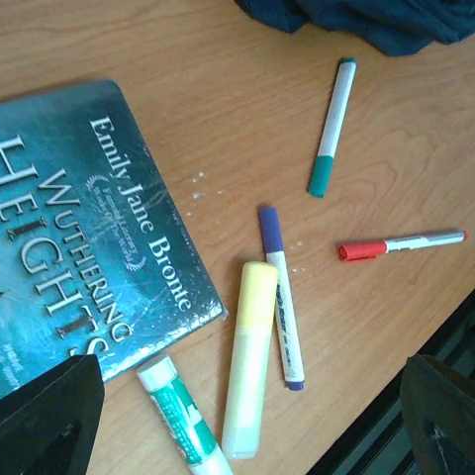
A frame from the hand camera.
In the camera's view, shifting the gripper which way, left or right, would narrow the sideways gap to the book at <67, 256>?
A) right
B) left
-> B
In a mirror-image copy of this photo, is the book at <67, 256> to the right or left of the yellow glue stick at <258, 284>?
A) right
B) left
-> A
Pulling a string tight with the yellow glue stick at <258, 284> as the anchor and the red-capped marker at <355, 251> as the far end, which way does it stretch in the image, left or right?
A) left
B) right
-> B
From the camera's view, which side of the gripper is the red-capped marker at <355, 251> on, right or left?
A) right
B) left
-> A
